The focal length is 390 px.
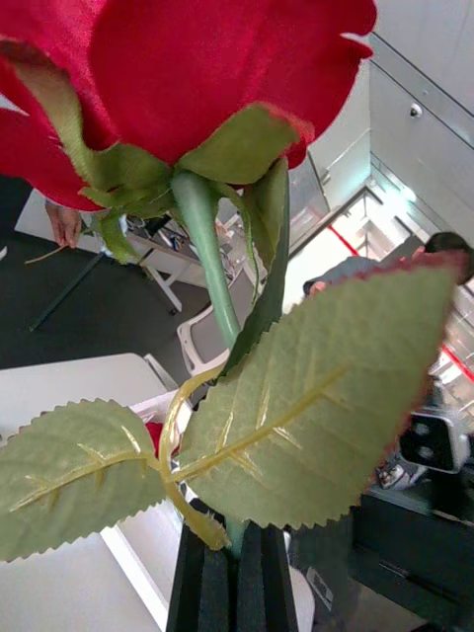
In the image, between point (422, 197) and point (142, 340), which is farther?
point (422, 197)

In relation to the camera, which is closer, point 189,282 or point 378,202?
point 189,282

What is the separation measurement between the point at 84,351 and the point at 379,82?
3.348 meters

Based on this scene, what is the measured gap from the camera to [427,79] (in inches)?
113.40

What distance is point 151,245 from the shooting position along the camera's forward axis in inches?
78.97

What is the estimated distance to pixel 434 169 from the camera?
3744 mm

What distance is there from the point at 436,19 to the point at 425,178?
181.9 centimetres

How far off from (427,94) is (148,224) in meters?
2.536

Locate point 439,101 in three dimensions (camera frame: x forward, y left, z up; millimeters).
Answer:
(2951, -1579, 1660)

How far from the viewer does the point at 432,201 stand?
431.4 cm

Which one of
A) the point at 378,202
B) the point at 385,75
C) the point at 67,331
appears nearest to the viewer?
the point at 67,331

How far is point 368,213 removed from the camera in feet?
18.548

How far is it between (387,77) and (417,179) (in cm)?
127.9

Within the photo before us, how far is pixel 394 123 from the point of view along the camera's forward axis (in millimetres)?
3734

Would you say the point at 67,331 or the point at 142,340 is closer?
the point at 67,331

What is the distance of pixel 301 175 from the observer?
3934mm

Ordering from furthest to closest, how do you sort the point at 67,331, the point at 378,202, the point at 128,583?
the point at 378,202, the point at 67,331, the point at 128,583

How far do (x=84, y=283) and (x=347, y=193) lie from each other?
4.051 meters

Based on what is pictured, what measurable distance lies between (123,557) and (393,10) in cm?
348.9

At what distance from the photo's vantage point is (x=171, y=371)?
2.719 metres

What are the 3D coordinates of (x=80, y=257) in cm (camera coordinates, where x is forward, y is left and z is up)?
(282.8, 113.0, 43.3)

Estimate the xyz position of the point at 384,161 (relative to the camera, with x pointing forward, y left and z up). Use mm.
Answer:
(4563, -1775, 1839)

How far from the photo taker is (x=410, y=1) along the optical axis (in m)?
2.501
